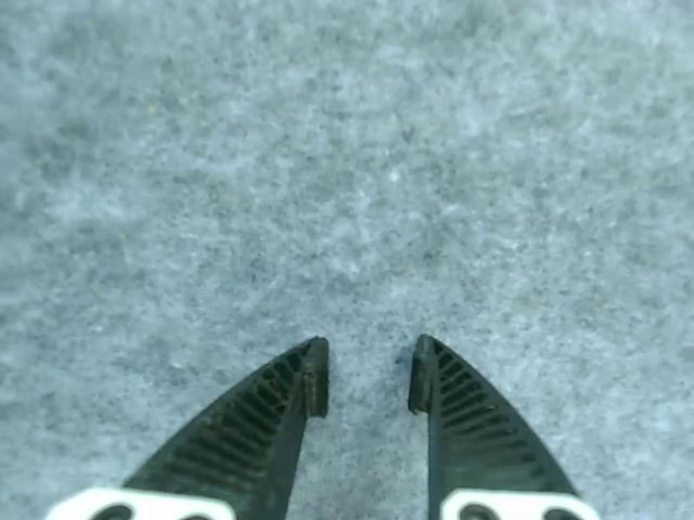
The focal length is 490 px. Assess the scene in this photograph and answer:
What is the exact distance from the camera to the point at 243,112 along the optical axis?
0.371ft

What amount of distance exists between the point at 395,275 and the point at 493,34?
0.203 ft

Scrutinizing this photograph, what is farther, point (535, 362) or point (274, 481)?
point (535, 362)

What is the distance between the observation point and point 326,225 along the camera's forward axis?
11.8 cm

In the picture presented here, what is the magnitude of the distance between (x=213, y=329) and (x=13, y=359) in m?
0.046

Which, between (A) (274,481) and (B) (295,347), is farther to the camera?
(B) (295,347)

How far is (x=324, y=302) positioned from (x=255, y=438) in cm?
4.1

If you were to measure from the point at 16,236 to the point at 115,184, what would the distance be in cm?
2.5

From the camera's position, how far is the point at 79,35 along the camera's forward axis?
0.108 metres

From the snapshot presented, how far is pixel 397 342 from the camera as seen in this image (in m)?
0.123

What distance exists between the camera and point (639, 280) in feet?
0.417

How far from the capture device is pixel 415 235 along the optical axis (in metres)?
0.120

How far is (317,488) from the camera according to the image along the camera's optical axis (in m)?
0.126

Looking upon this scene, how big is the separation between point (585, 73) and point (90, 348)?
13.5cm

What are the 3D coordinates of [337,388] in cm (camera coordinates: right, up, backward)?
(-0.6, -3.2, -12.3)

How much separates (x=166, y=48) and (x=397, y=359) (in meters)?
0.091

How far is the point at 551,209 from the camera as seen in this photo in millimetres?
121

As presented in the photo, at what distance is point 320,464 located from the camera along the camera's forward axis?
0.125m

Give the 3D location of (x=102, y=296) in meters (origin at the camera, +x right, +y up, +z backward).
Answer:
(-0.060, -0.008, -0.115)

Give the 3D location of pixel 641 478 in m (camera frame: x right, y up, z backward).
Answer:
(0.077, -0.060, -0.134)
